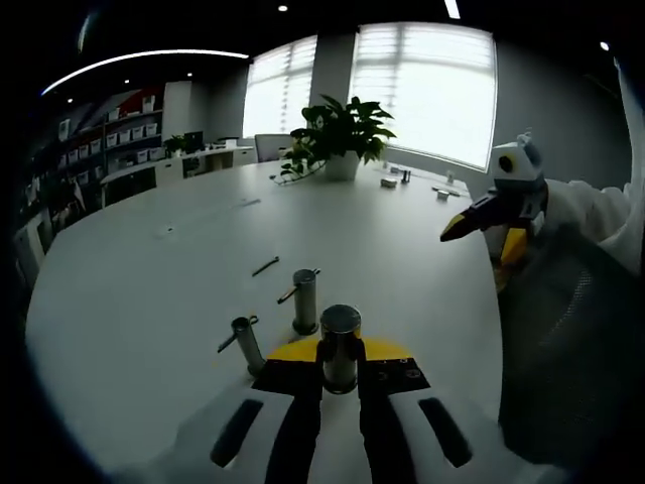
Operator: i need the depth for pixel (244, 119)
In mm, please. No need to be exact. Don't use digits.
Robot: Three thousand three hundred sixty-two millimetres
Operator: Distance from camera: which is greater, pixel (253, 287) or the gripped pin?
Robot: Pixel (253, 287)
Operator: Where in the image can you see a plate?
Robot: Not in this picture
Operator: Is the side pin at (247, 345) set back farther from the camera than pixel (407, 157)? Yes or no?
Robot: No
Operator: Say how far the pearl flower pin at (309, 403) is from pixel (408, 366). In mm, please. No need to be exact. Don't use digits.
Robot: Not in the image
